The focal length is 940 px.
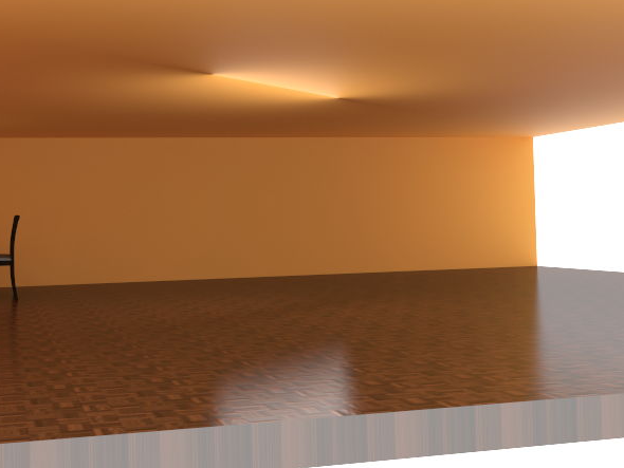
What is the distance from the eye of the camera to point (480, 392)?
3.73 metres

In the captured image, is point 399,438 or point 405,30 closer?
point 399,438

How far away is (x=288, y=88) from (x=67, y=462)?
468 centimetres

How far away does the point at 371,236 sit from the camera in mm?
11984

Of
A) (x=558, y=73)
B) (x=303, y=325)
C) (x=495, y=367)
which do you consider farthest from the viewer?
(x=558, y=73)

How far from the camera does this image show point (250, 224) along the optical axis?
11.5 m

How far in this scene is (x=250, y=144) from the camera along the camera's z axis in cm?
1145

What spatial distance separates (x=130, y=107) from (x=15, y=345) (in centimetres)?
328

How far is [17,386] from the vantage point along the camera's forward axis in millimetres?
3993

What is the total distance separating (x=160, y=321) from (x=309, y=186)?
5414 mm

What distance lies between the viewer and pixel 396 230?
12086 mm

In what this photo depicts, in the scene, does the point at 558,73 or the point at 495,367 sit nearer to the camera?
the point at 495,367

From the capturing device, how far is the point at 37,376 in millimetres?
4239

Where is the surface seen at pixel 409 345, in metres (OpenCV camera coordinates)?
(0.52, 0.60, 5.09)

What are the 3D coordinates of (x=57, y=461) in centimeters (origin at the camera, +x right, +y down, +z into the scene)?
(-82, 73, 300)

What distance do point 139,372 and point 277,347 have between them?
39.8 inches

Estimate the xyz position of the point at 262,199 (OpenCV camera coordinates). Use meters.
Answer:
(-0.61, -0.43, 11.52)

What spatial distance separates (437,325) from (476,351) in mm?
1146

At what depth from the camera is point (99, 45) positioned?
207 inches

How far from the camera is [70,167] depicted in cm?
1075

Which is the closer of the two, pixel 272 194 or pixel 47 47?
pixel 47 47

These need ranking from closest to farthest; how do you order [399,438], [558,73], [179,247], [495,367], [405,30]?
[399,438], [495,367], [405,30], [558,73], [179,247]

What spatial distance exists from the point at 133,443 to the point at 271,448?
18.6 inches
